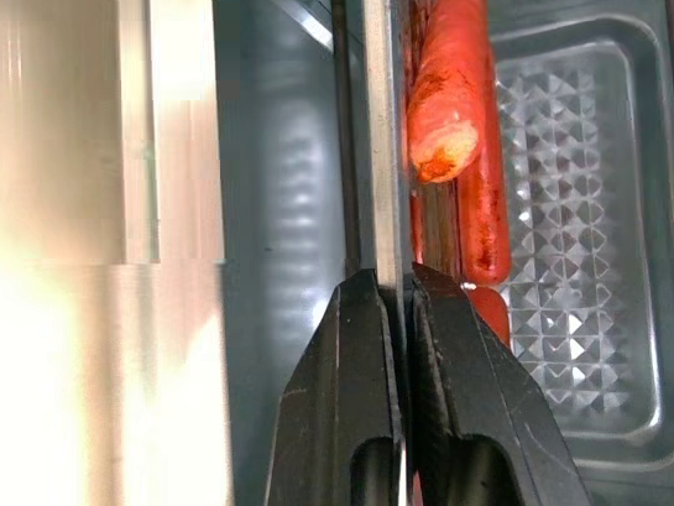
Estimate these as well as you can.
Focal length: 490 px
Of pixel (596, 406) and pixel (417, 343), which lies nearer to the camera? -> pixel (417, 343)
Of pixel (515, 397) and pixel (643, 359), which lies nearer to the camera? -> pixel (515, 397)
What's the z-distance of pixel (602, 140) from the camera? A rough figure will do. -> 280mm
